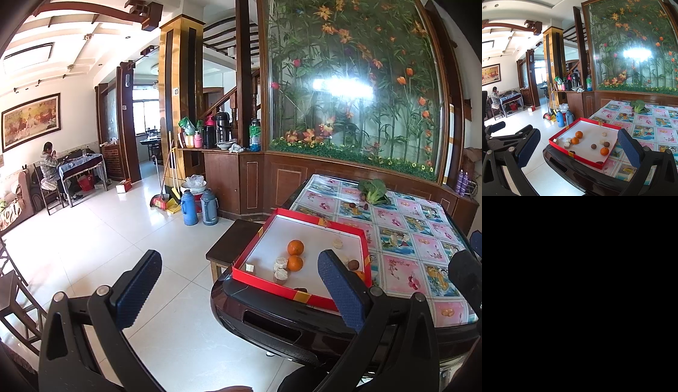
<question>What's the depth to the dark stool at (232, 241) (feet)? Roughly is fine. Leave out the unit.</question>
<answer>3</answer>
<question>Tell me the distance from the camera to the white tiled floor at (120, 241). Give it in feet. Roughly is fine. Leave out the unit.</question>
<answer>5</answer>
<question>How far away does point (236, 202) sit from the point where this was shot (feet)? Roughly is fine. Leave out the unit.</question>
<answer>6</answer>
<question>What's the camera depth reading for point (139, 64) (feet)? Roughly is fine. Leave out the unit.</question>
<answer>10</answer>
